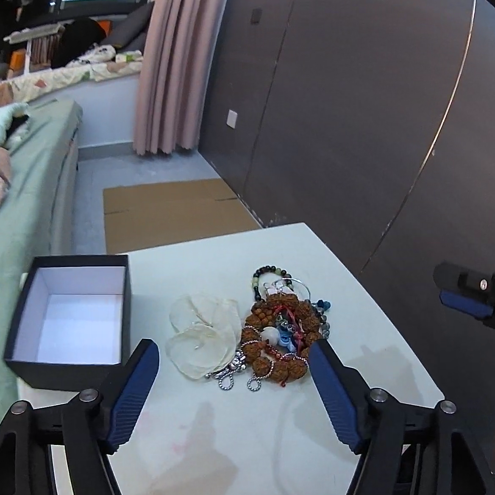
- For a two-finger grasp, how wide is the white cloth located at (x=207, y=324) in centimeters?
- 6.2 cm, roughly.
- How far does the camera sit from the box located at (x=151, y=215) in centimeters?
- Close to 110.3 cm.
